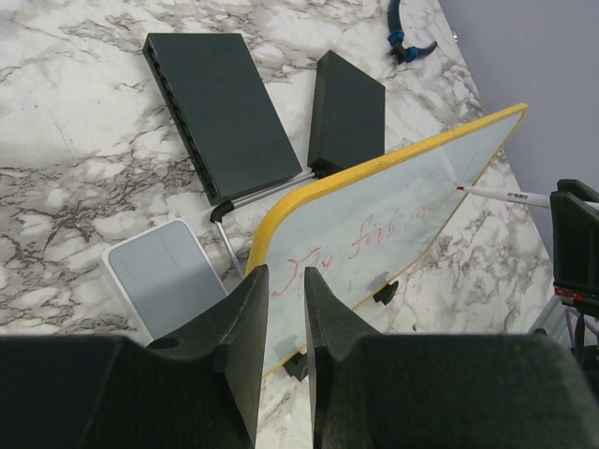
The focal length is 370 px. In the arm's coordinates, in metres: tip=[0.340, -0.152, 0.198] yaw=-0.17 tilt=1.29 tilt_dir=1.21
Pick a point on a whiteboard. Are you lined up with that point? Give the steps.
Whiteboard: pixel (358, 224)
Where the gripper would land, going straight down: (167, 320)
Gap right in the picture ≈ 0.062 m
Gap up in the picture ≈ 0.043 m
Picture right, in the arm's axes = (cos(yaw), sin(yaw)) = (cos(-0.17), sin(-0.17)) = (0.986, -0.169)
Picture up, in the arm's axes = (-sin(yaw), cos(yaw)) = (0.169, 0.986)
Move = gap right × picture right + gap up × picture up = 0.062 × (0.986, -0.169) + 0.043 × (0.169, 0.986) = (0.068, 0.032) m
Target = tip + move = (0.340, -0.152) + (0.068, 0.032) = (0.408, -0.120) m
Length of the move = √(0.068² + 0.032²) = 0.075 m
Lined up (within 0.02 m)? 0.075 ≥ 0.02, so no
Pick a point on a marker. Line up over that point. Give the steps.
Marker: pixel (515, 196)
Where the gripper would land, going straight down: (167, 320)
Gap right in the picture ≈ 0.222 m
Gap up in the picture ≈ 0.097 m
Picture right, in the arm's axes = (cos(yaw), sin(yaw)) = (cos(-0.17), sin(-0.17)) = (0.986, -0.169)
Picture up, in the arm's axes = (-sin(yaw), cos(yaw)) = (0.169, 0.986)
Move = gap right × picture right + gap up × picture up = 0.222 × (0.986, -0.169) + 0.097 × (0.169, 0.986) = (0.235, 0.058) m
Target = tip + move = (0.340, -0.152) + (0.235, 0.058) = (0.575, -0.094) m
Length of the move = √(0.235² + 0.058²) = 0.242 m
Lined up to begin with (within 0.02 m)? 0.242 ≥ 0.02, so no
